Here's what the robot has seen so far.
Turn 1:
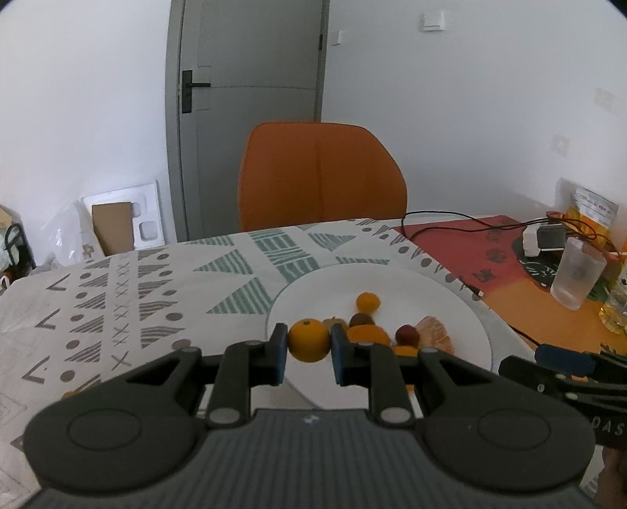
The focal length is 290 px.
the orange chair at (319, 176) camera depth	0.75m
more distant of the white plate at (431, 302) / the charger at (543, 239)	The charger
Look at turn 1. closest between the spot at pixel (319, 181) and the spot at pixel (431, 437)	The spot at pixel (431, 437)
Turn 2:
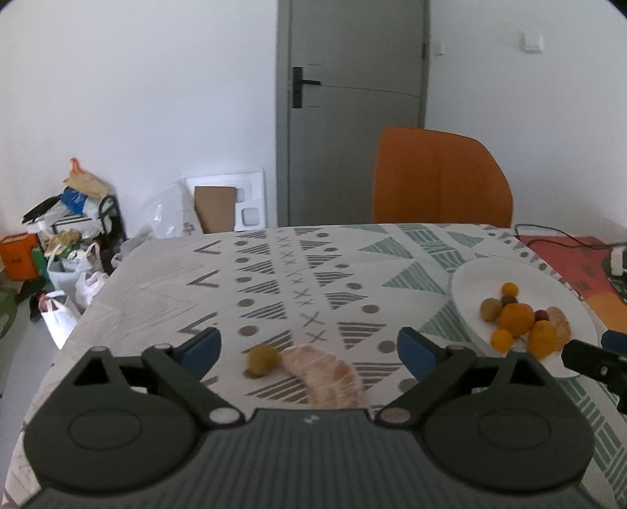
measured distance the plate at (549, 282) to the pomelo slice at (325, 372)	0.32m
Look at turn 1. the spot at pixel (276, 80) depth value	1.37m
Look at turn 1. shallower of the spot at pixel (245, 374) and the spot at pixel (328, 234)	The spot at pixel (245, 374)
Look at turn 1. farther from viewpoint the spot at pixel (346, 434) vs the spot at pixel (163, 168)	The spot at pixel (163, 168)
